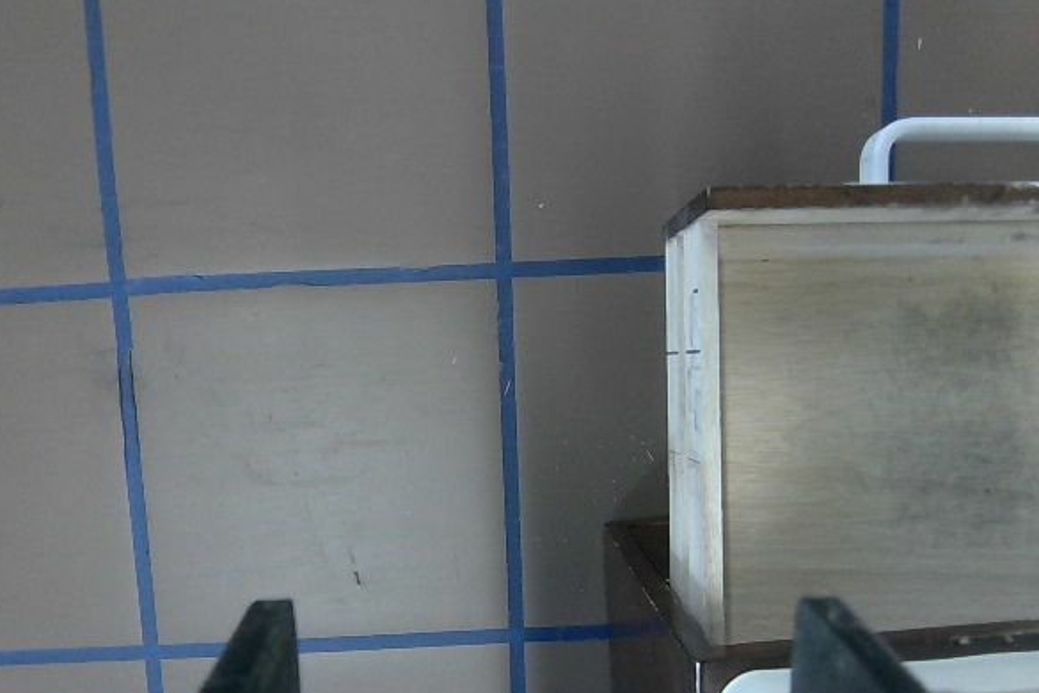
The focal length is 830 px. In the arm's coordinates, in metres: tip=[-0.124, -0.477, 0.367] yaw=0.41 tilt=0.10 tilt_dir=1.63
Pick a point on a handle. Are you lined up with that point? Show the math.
Handle: pixel (942, 130)
Spot straight below the gripper: (497, 400)
Offset right in the picture ≈ 0.194 m
Offset up in the picture ≈ 0.134 m
Picture right, in the arm's axes = (cos(yaw), sin(yaw)) = (cos(0.41), sin(0.41)) = (0.917, 0.399)
Picture up, in the arm's axes = (-sin(yaw), cos(yaw)) = (-0.399, 0.917)
Move = offset right · picture right + offset up · picture up = 0.194 · (0.917, 0.399) + 0.134 · (-0.399, 0.917) = (0.124, 0.200) m
Target = tip + move = (-0.124, -0.477) + (0.124, 0.200) = (0.000, -0.277) m
Distance to move = √(0.124² + 0.200²) = 0.235 m
Lined up (within 0.02 m)? 0.235 ≥ 0.02, so no
